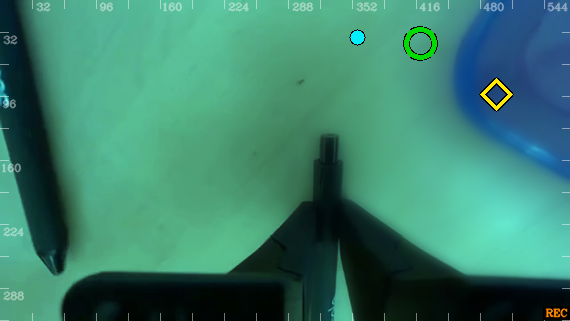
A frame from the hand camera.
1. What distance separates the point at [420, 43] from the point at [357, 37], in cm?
They're about 1.9 centimetres apart.
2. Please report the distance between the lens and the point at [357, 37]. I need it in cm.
Close to 8.3 centimetres.
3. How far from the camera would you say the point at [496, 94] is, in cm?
The depth is 8.8 centimetres.
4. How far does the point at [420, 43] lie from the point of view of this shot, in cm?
Approximately 8.3 centimetres.
